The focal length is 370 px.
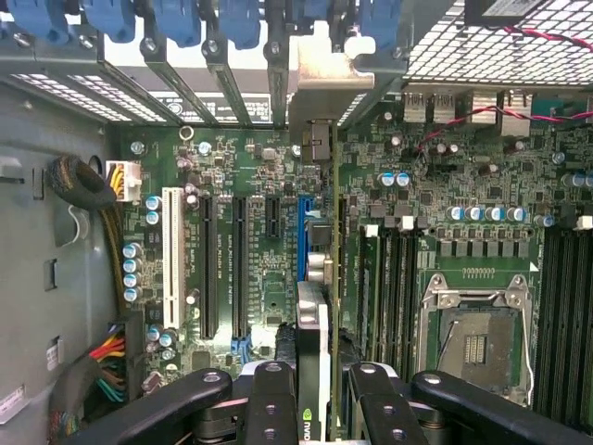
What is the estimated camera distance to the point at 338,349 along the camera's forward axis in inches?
5.21

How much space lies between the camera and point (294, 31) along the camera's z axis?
117mm

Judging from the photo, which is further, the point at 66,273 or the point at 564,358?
the point at 564,358

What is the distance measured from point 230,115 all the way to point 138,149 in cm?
6.7

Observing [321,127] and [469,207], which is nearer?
[321,127]

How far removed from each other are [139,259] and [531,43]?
23.0 cm

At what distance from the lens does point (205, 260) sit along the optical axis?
0.761ft

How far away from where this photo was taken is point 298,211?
0.231 metres

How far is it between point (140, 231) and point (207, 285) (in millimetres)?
54

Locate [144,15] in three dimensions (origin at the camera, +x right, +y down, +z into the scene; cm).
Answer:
(-4.8, -6.7, 11.4)

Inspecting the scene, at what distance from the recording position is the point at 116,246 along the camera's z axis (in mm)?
224

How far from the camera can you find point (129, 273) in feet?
0.739

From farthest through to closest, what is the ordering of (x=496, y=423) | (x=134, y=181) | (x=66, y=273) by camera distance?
(x=134, y=181)
(x=66, y=273)
(x=496, y=423)

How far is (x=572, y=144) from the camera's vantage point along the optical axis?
0.237 meters

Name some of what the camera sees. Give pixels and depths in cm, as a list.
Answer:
- gpu [315,324]: 13.0 cm
- clips [176,18]: 10.5 cm
- motherboard [249,167]: 23.0 cm

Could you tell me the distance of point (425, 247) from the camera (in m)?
0.237

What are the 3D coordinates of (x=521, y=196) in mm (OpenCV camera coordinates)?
(148, -20, 238)

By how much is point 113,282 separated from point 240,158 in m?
0.112
